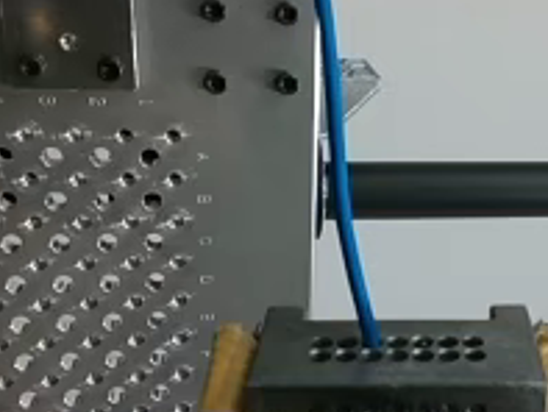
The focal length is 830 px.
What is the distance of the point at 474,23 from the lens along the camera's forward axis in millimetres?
404

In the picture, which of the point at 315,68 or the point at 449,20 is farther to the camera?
the point at 449,20

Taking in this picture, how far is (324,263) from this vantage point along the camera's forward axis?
443 mm

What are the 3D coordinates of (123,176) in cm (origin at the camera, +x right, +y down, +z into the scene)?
(-6.6, -1.3, 38.5)

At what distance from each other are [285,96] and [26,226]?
128 mm

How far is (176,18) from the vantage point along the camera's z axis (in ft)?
1.185

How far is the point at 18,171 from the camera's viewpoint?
381 millimetres

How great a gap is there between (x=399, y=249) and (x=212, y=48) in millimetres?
148

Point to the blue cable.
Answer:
(335, 126)

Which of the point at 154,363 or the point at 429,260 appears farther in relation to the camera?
the point at 429,260

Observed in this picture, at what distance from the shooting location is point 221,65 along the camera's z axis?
369 millimetres

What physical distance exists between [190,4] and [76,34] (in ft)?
0.156

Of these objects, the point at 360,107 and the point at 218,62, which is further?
the point at 360,107

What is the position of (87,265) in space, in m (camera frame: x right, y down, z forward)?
(-0.084, 0.028, 0.398)

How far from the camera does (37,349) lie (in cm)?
41.0

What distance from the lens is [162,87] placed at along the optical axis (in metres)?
0.371

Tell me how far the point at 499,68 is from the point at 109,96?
7.39 inches

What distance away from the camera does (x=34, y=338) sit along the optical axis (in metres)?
0.408
